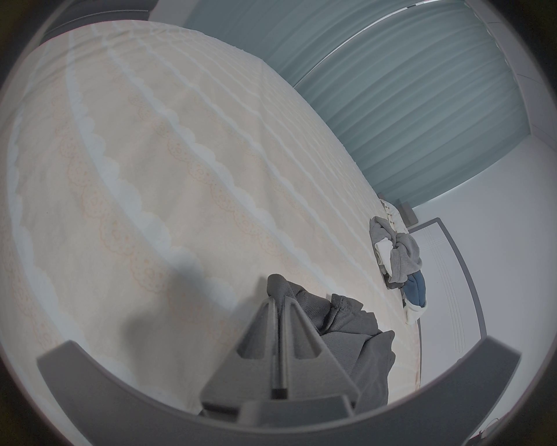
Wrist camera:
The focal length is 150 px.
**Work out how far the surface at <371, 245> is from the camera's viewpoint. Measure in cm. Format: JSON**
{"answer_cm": 37.4}

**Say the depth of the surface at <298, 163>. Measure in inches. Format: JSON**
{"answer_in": 9.8}

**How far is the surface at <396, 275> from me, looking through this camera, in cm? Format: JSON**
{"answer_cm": 31.6}

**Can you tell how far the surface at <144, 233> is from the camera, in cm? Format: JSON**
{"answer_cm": 7.1}

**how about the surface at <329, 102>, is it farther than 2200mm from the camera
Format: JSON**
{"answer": false}

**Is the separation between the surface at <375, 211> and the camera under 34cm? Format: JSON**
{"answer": false}

